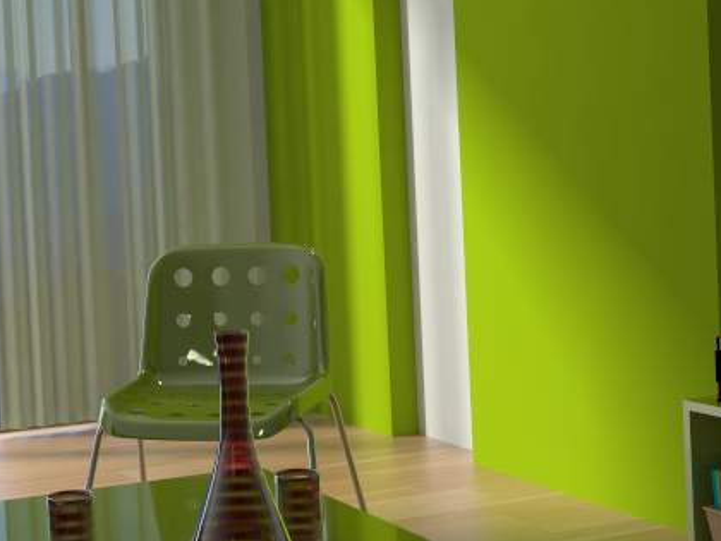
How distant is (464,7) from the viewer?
4.57m

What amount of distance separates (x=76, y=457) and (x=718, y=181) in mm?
2321

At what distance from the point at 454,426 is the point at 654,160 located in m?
1.45

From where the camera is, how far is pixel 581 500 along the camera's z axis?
425cm

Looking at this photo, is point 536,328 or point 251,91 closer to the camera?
point 536,328

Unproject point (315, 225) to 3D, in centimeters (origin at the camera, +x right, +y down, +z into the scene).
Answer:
(-17, -16, 557)

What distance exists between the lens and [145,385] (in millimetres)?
3650

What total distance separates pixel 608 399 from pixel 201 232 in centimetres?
202

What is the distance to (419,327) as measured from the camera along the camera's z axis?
517 cm

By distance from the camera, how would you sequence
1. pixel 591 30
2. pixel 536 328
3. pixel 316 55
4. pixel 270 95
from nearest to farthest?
pixel 591 30
pixel 536 328
pixel 316 55
pixel 270 95

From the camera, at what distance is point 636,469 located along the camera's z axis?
4055 mm

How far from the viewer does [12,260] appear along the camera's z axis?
5.28m

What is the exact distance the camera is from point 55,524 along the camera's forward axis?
2.36 metres

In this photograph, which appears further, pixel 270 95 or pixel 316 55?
pixel 270 95

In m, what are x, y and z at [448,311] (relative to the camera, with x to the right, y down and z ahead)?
(0.28, 0.13, 4.99)

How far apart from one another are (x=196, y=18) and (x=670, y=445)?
2.55 m

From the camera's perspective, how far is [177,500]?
284 cm

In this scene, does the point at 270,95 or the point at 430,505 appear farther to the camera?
the point at 270,95

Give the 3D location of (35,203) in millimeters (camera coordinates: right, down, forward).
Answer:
(-1149, -235, 5302)

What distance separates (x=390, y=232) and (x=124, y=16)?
1284 mm

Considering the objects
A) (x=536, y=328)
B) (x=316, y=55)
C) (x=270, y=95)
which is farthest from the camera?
(x=270, y=95)

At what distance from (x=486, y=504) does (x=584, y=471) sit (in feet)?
0.91

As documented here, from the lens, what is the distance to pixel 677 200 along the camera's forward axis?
3.82 metres
